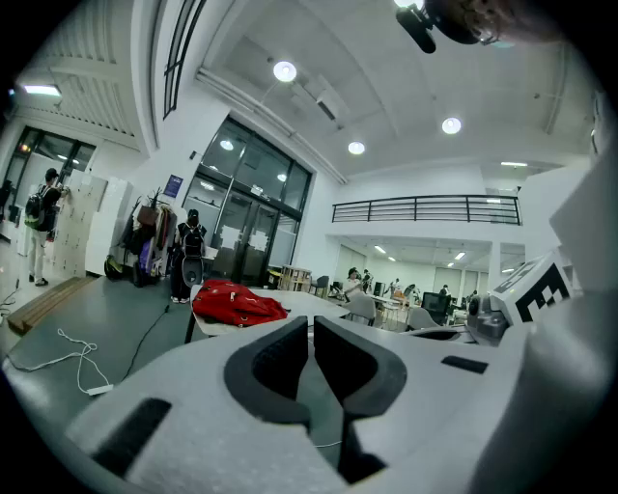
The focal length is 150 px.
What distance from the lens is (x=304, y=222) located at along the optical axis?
486.0cm

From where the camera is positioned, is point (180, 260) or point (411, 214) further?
point (411, 214)

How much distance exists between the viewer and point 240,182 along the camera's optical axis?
343.7cm

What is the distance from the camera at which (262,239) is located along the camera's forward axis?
4.10m

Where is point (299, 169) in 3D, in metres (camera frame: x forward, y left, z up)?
(4.944, 0.343, 2.827)

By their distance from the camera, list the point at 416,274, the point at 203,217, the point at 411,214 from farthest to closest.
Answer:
the point at 416,274, the point at 411,214, the point at 203,217

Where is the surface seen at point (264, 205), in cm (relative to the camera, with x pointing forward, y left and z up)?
(404.2, 130.9, 121.0)

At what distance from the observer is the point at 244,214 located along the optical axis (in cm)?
366.5

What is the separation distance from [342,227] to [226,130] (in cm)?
476.6

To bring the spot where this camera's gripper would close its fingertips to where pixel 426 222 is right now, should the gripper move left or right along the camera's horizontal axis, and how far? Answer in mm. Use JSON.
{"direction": "right", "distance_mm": 3259}

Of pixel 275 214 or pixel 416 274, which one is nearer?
pixel 275 214

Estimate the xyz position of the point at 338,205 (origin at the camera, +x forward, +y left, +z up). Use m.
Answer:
(5.618, -1.163, 1.661)

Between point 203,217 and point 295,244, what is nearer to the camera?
point 203,217

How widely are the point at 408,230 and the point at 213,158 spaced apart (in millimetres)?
5557

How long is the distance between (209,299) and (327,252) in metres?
5.35

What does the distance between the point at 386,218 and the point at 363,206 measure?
992mm

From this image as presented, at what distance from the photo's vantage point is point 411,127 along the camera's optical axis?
9.463 ft

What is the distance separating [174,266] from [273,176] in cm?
372.2

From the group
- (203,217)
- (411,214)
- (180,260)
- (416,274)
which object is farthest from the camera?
(416,274)

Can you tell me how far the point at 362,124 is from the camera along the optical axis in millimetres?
3359

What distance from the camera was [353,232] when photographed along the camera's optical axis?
4.87m

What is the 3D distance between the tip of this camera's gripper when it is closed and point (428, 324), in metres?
1.93

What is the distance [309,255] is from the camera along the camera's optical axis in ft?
16.56

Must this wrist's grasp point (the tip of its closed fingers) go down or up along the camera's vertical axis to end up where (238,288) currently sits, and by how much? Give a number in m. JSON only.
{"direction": "down", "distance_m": 0.166}

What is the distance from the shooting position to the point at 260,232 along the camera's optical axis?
13.269 feet

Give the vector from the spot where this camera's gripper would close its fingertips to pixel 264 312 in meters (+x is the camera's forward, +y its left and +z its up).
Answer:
(0.569, 0.235, -0.277)

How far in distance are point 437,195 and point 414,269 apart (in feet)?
12.95
